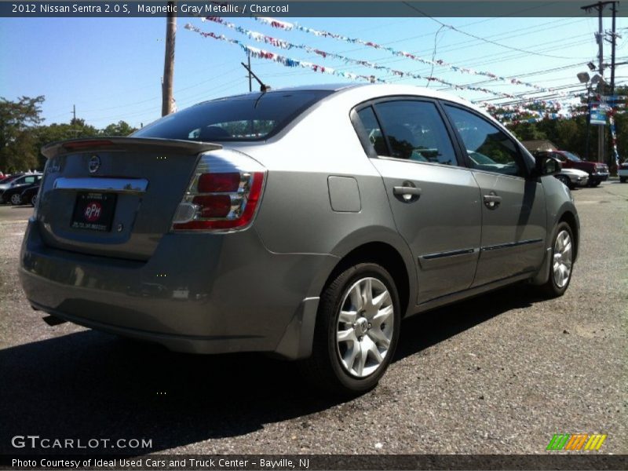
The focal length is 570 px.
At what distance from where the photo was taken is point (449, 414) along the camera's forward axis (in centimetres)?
276

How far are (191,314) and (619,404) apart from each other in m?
2.19

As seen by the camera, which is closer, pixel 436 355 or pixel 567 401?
pixel 567 401

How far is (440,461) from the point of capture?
2338 millimetres

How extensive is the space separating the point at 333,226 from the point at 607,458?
1.55 meters

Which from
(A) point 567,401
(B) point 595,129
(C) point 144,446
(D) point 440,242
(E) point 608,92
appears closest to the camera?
(C) point 144,446

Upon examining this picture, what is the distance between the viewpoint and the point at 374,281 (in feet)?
9.96

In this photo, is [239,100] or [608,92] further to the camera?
[608,92]

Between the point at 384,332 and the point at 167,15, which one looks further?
the point at 167,15

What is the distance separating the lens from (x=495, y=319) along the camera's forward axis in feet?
14.7

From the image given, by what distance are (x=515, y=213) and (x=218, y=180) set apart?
260 cm

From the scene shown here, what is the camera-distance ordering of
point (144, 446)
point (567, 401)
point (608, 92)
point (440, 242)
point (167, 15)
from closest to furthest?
1. point (144, 446)
2. point (567, 401)
3. point (440, 242)
4. point (167, 15)
5. point (608, 92)

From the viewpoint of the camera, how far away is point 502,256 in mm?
4109

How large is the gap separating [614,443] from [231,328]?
1.75 m

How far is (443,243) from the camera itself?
11.4ft

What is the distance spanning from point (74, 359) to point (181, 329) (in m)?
1.49

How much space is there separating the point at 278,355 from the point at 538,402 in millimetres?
1371

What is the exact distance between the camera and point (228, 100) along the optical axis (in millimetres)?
3672

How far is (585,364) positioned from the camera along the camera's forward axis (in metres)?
3.45

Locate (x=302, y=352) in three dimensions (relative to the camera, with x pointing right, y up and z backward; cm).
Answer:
(-5, -55, -267)

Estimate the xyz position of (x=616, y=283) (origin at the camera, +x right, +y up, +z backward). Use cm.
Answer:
(302, -48, -567)

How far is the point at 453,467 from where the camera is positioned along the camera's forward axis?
229 centimetres

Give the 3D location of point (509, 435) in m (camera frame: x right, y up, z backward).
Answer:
(0.88, -0.90, -2.56)
